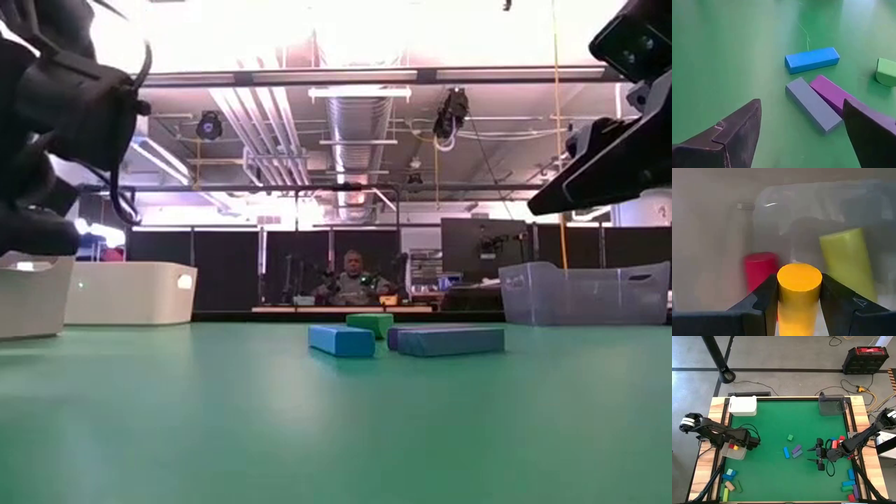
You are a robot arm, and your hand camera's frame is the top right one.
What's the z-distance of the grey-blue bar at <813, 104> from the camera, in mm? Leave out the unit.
202
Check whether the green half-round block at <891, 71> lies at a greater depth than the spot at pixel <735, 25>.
No
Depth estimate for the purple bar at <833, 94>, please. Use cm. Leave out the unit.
21.1
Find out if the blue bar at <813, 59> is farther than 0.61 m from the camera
No
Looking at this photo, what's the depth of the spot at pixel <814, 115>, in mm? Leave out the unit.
194
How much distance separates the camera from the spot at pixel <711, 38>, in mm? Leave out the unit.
291
